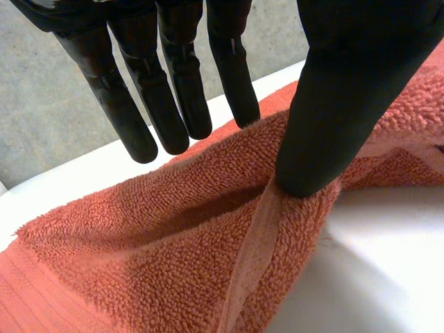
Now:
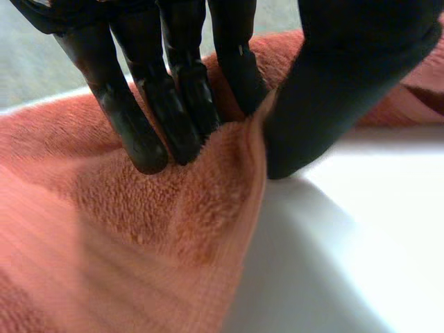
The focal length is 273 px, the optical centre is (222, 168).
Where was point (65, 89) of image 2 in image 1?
[88, 149]
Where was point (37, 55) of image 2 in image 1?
[61, 122]
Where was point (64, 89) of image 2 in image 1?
[87, 149]
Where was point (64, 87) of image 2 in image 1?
[87, 148]
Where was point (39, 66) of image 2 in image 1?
[63, 133]
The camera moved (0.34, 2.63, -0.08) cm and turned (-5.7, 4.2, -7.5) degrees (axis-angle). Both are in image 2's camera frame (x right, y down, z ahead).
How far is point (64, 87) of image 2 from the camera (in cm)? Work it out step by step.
Same point in image 1: (87, 148)
Lens distortion: small
With the camera's turn undone = (87, 148) rotated by (5.7, -4.2, 7.5) degrees = (65, 99)
Shift in y = 99 − 87 = 12 px
Pixels from centre = 99 − 168 = -69 px
Depth = (focal length × move down − pixels from centre × move ahead) / shift = (273 × 2.63 − (-69) × (-0.08)) / 12 = (717.99 − 5.52) / 12 = 712.47 / 12 = 59.4 cm
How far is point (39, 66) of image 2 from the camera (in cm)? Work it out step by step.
Same point in image 1: (63, 133)
Lens distortion: small
With the camera's turn undone = (63, 133) rotated by (5.7, -4.2, 7.5) degrees = (39, 79)
Shift in y = 79 − 66 = 13 px
Pixels from centre = 79 − 168 = -89 px
Depth = (focal length × move down − pixels from centre × move ahead) / shift = (273 × 2.63 − (-89) × (-0.08)) / 13 = (717.99 − 7.12) / 13 = 710.87 / 13 = 54.7 cm
